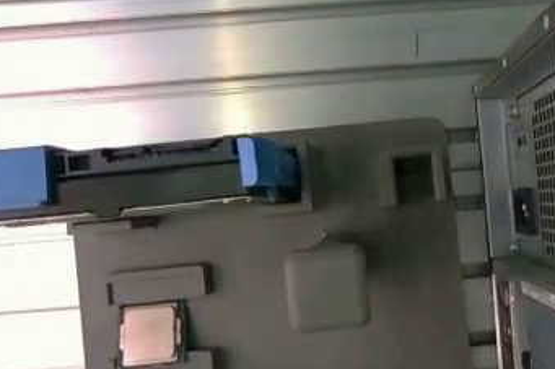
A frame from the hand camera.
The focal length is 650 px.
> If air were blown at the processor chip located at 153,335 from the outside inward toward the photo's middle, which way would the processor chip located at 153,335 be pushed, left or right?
Right.
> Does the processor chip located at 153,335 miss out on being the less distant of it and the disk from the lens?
Yes.
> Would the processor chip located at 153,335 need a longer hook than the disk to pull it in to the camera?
Yes.
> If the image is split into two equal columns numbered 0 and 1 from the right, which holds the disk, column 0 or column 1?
Column 1.
